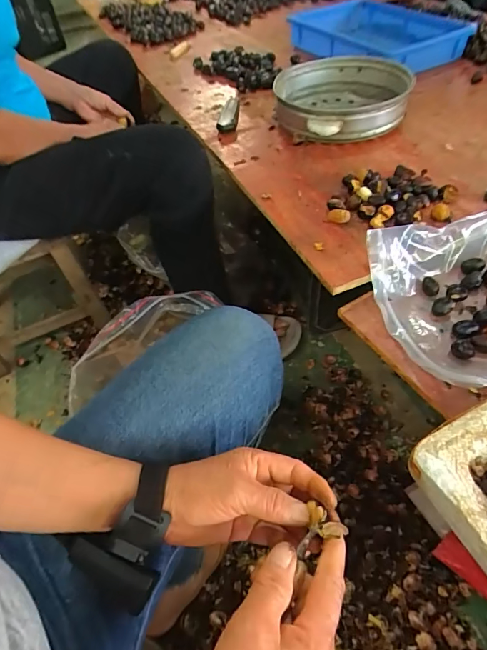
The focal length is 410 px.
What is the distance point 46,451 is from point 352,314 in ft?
1.190

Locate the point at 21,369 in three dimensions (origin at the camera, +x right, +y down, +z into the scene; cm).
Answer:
(-51.8, 10.4, 95.3)

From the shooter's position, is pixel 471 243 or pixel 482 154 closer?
pixel 471 243

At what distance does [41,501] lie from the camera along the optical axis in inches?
12.05

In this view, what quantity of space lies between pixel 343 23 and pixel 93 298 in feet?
3.102

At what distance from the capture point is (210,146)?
0.727m

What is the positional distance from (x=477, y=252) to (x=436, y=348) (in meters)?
0.167

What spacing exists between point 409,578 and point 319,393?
351 millimetres

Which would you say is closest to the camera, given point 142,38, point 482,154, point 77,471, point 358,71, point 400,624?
point 77,471

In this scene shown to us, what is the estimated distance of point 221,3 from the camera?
129.1 centimetres

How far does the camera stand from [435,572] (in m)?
0.610

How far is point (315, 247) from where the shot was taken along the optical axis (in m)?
0.526

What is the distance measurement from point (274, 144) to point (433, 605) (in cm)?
76.3

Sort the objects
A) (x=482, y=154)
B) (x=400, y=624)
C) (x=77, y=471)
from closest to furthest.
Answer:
1. (x=77, y=471)
2. (x=400, y=624)
3. (x=482, y=154)

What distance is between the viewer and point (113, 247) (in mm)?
1254

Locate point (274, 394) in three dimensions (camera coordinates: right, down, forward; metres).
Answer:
(0.033, 0.075, 0.439)

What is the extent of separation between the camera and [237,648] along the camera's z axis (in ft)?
0.753

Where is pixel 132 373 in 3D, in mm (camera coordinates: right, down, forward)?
(-111, 49, 407)

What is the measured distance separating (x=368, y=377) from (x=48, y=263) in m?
0.911

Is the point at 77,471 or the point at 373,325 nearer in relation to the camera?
the point at 77,471

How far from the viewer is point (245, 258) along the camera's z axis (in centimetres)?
101.5

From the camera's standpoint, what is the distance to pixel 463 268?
0.519 meters

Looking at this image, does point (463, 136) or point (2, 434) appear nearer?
point (2, 434)
